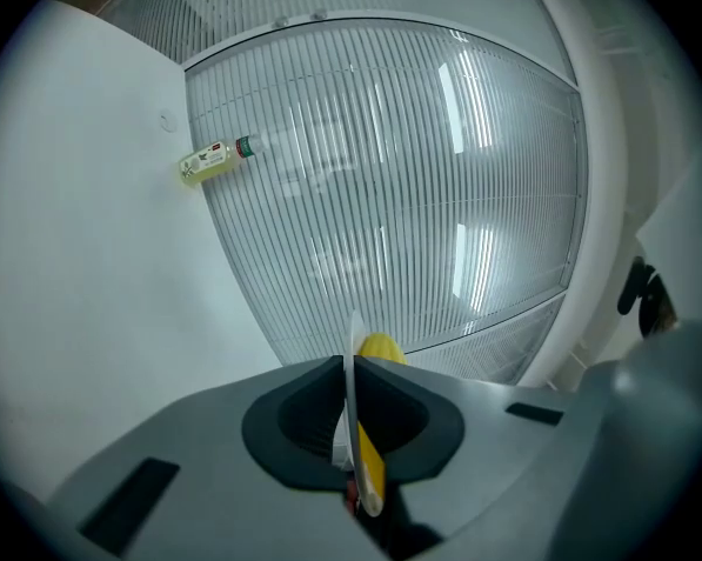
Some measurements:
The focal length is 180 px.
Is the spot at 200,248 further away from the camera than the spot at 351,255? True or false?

false

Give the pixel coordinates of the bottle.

213,164

